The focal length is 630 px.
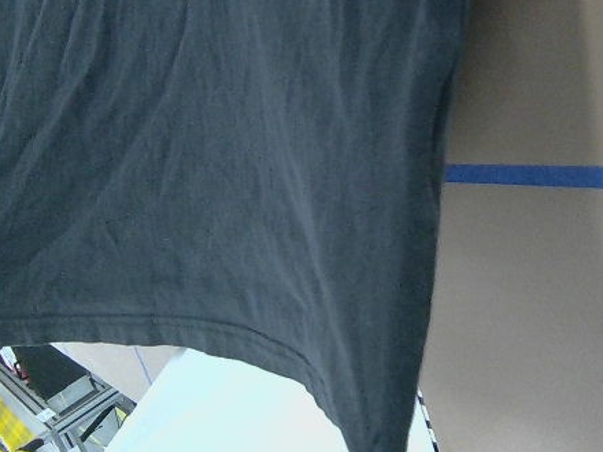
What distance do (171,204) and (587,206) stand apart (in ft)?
0.818

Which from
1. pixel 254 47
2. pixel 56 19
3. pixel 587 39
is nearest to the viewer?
pixel 587 39

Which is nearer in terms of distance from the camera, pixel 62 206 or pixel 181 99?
pixel 181 99

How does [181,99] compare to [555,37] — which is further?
[181,99]

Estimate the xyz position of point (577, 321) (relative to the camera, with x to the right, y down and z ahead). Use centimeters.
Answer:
(12.9, 4.4, 29.3)

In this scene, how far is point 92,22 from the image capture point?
41.3 centimetres

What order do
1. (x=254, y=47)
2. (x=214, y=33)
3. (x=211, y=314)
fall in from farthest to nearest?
(x=211, y=314), (x=214, y=33), (x=254, y=47)

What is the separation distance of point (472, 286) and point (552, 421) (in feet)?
0.272

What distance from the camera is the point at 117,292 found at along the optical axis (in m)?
0.451

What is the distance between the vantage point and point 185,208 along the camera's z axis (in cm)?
39.9

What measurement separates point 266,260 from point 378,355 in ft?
0.552

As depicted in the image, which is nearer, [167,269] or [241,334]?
[241,334]

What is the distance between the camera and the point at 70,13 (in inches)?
16.94

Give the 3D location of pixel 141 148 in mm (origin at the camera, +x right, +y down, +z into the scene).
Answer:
(-103, -50, 413)

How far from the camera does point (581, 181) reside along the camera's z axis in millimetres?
257

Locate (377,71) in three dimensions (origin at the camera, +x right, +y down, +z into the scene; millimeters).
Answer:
(31, -62, 251)

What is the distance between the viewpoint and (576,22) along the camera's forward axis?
0.227 meters

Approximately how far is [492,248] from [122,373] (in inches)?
29.52

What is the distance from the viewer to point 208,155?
36.9 cm

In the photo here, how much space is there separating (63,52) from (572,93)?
0.345m

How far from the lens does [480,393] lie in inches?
14.50

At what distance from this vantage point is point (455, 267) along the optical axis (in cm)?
33.6

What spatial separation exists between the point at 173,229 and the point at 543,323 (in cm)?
23.0
